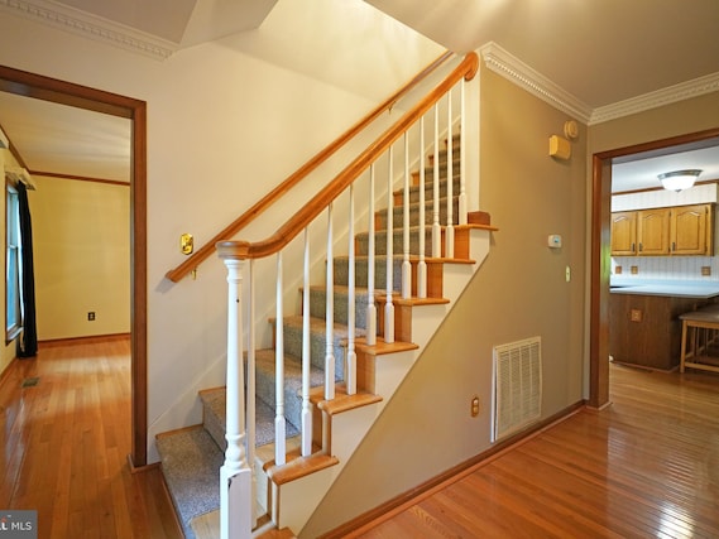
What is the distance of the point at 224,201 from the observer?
2134 millimetres

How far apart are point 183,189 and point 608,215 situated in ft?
10.9

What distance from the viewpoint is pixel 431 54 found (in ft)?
10.7

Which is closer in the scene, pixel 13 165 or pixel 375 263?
pixel 375 263

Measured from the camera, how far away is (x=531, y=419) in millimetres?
2406

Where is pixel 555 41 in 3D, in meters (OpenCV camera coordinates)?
(1.12, -1.31, 1.98)

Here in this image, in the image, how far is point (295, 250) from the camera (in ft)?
8.05

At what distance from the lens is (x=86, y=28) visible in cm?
167

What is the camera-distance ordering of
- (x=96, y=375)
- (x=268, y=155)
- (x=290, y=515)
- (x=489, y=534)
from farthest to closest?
(x=96, y=375) > (x=268, y=155) > (x=489, y=534) > (x=290, y=515)

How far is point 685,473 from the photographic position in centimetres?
202

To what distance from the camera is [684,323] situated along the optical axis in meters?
3.98

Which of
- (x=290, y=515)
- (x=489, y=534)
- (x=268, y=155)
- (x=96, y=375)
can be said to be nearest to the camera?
(x=290, y=515)

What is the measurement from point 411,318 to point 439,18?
1.53 meters

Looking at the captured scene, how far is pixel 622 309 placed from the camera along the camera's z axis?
4.32 metres

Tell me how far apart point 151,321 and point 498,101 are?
2.43 meters

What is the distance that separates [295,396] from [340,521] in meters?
0.55

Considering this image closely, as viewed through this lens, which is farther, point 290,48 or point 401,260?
point 290,48

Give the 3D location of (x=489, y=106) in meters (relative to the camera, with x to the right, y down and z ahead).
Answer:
(0.78, -0.98, 2.07)

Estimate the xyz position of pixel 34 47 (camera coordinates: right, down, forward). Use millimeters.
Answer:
(-1520, -1041, 1580)

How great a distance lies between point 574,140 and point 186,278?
10.1ft

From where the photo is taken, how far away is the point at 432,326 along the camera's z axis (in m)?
1.78

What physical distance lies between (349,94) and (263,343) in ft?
6.58
